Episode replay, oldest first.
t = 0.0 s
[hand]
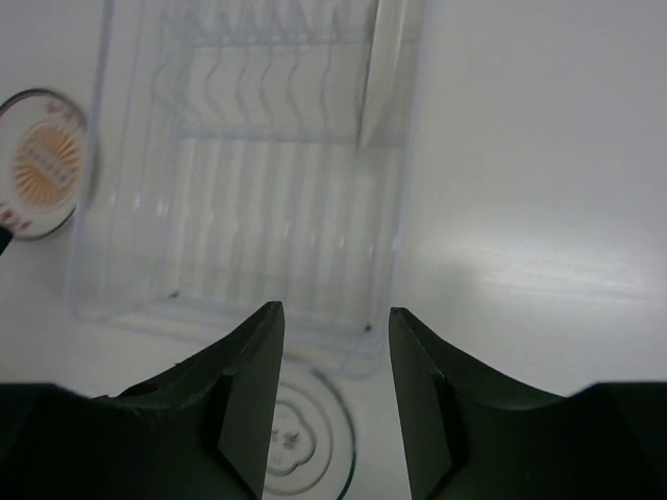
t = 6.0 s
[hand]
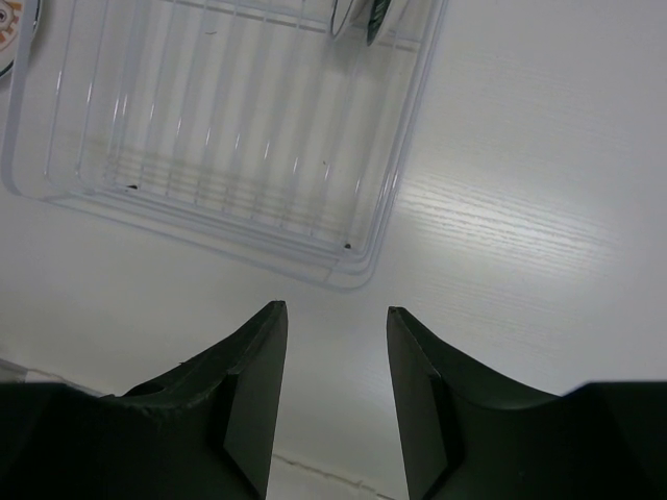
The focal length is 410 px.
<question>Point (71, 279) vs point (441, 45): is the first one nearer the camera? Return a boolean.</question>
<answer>False</answer>
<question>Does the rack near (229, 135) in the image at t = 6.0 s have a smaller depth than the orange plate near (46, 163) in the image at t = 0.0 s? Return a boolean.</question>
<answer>True</answer>
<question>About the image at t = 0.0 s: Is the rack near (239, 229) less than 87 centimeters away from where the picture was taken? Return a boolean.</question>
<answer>True</answer>
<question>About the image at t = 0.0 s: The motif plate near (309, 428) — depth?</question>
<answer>~42.9 centimeters.</answer>
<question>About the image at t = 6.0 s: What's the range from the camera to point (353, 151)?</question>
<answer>~38.7 centimeters.</answer>
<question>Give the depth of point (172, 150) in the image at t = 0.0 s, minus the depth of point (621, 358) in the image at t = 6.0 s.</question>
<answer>11.2 centimeters.</answer>
